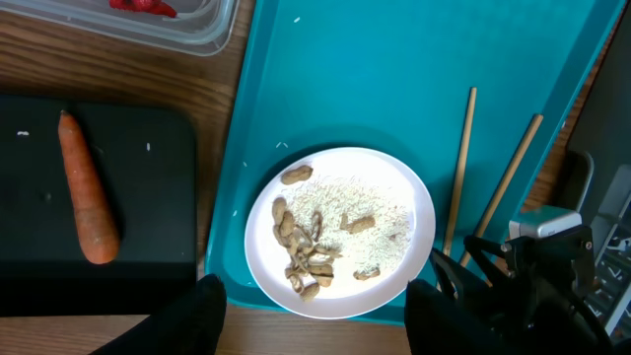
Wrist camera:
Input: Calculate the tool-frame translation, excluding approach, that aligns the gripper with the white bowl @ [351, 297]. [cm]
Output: It's 3.9 centimeters right and 19.9 centimeters down in the gripper's frame.
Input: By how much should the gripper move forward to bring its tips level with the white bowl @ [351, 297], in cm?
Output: Looks like 18.6 centimeters.
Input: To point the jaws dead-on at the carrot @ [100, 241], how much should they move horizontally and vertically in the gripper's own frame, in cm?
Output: To line the gripper up with the carrot @ [100, 241] in its own frame, it should move 18.1 centimeters left and 9.3 centimeters down.
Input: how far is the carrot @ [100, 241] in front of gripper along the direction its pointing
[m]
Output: It's 0.145 meters.
